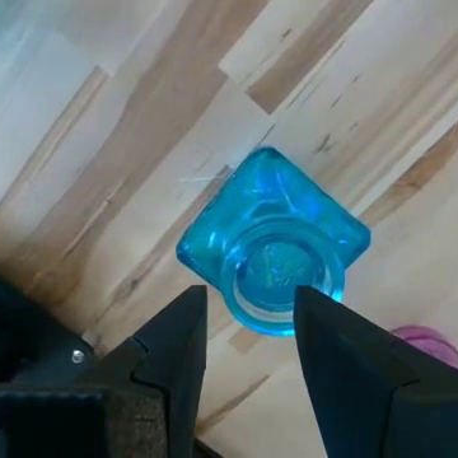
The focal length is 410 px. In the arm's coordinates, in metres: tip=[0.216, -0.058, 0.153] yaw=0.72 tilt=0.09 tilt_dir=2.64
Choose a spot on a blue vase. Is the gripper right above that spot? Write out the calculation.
Blue vase: pixel (274, 239)
Where the gripper would land: (250, 251)
Error right in the picture ≈ 0.009 m
Error up in the picture ≈ 0.004 m
Picture right, in the arm's axes = (cos(yaw), sin(yaw)) = (cos(0.72), sin(0.72)) = (0.752, 0.659)
Picture up, in the arm's axes = (-sin(yaw), cos(yaw)) = (-0.659, 0.752)
Move = error right * picture right + error up * picture up = 0.009 * (0.752, 0.659) + 0.004 * (-0.659, 0.752) = (0.004, 0.009) m
Goal = tip + move = (0.216, -0.058) + (0.004, 0.009) = (0.220, -0.049) m
Length of the move = sqrt(0.004^2 + 0.009^2) = 0.010 m
Lined up (within 0.02 m)? 0.010 < 0.02, so yes
